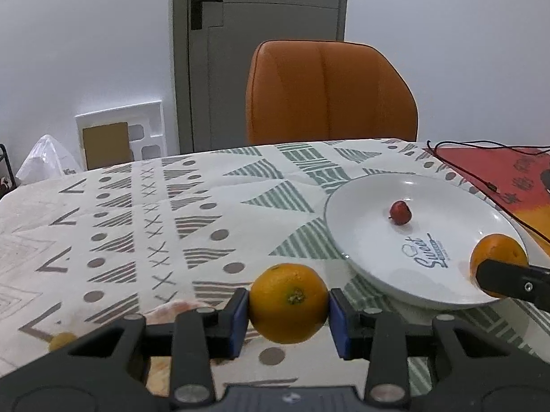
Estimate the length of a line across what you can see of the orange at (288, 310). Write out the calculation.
Actual span ≈ 3.3 cm
Edges: (288, 263), (288, 343)
Span in pixels = 343 - 263 = 80 px
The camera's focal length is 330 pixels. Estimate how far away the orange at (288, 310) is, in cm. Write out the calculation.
Depth = focal length * actual span / span in pixels = 330 * 3.3 / 80 = 13.6 cm
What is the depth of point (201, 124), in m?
1.63
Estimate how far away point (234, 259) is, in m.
0.30
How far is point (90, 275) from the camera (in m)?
0.26
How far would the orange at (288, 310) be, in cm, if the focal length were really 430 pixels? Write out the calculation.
Depth = focal length * actual span / span in pixels = 430 * 3.3 / 80 = 17.7 cm
